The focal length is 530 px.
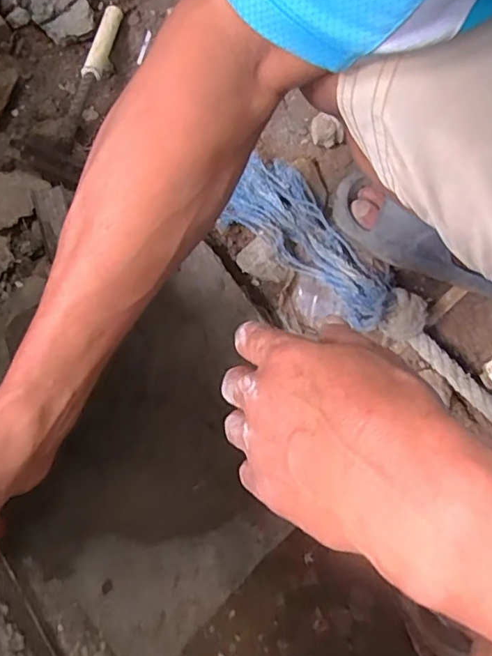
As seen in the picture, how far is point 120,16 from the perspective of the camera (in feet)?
2.300

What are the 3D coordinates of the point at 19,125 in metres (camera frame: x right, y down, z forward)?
(-0.315, -0.283, 0.682)

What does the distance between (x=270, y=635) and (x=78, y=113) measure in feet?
2.102

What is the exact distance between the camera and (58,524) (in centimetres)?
52.4

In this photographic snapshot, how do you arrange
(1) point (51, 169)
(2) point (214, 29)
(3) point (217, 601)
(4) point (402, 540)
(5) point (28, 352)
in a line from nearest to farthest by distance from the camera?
1. (4) point (402, 540)
2. (2) point (214, 29)
3. (5) point (28, 352)
4. (3) point (217, 601)
5. (1) point (51, 169)

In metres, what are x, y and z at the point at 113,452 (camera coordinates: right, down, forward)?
(-0.137, 0.123, 0.556)

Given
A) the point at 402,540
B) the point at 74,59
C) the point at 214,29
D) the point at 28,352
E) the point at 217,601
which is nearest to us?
the point at 402,540

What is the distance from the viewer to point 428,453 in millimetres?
221

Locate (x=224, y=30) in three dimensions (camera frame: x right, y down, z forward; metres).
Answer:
(-0.011, -0.155, 0.258)

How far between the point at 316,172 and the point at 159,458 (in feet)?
1.300

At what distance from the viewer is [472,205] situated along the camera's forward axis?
351mm

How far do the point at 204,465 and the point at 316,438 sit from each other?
34.2cm

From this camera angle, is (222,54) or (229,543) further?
(229,543)

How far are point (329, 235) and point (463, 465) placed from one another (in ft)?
1.512

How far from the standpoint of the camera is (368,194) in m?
0.660

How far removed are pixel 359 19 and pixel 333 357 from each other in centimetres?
16.0

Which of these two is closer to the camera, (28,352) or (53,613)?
(28,352)

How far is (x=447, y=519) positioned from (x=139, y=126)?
0.755 feet

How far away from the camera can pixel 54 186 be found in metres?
0.641

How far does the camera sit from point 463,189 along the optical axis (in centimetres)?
34.0

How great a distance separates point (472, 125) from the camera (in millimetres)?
302

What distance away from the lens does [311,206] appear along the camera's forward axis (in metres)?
0.655
